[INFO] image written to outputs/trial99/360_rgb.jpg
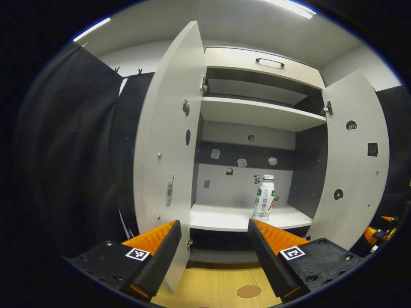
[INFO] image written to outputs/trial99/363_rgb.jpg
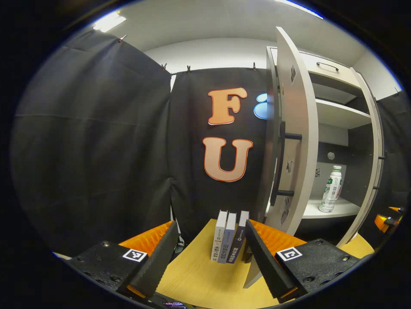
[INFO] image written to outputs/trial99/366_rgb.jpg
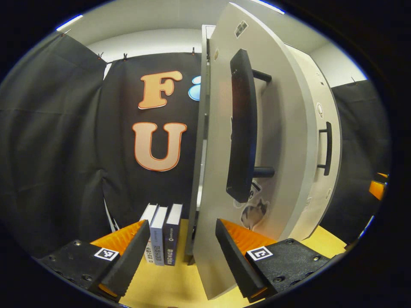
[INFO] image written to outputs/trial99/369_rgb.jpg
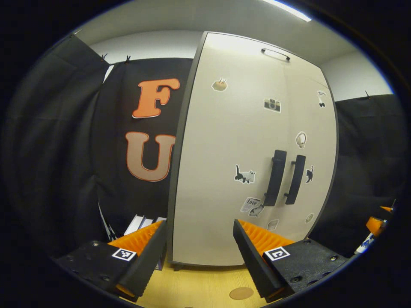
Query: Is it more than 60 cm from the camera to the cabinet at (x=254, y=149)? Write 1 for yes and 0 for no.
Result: 0
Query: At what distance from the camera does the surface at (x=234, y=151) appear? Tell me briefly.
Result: It's roughly 31.2 cm from the lens.
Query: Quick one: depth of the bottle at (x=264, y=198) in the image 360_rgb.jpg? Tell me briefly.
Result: Estimated at 39.9 cm.
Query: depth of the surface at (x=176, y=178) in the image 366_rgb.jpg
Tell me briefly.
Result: Close to 76.4 cm.
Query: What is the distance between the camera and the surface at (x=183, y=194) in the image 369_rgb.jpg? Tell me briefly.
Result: I'd say 31.5 cm.
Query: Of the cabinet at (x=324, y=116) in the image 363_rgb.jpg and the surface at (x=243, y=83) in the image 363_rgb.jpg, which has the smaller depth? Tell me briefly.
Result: The cabinet at (x=324, y=116) in the image 363_rgb.jpg sits closer.
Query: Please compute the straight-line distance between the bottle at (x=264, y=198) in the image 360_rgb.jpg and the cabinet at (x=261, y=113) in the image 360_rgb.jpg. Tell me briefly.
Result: 35.1 cm
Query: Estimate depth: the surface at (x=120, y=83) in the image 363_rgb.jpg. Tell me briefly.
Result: The surface at (x=120, y=83) in the image 363_rgb.jpg sits about 56.2 cm away.
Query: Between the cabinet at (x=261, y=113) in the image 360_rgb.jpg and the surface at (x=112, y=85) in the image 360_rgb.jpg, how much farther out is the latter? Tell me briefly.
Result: by 33.1 cm
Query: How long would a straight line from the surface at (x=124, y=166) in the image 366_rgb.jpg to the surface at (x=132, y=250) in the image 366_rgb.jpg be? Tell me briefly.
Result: They're about 80.2 cm apart.
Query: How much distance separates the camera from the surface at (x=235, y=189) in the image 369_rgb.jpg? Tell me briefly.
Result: About 31.1 cm from the camera.
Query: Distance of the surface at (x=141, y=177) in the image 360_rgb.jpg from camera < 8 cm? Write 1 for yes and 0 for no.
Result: 0
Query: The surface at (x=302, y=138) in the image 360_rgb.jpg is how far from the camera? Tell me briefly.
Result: Close to 56.5 cm.
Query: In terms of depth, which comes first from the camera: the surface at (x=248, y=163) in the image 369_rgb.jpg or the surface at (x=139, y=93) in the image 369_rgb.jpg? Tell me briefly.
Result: The surface at (x=248, y=163) in the image 369_rgb.jpg, by the look of it.
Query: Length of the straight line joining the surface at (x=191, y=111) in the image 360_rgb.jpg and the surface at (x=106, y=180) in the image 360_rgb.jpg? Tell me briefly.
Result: roughly 82.1 cm
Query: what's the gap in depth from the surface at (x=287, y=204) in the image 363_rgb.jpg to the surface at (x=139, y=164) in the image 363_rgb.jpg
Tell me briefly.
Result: It's 52.4 cm farther away.
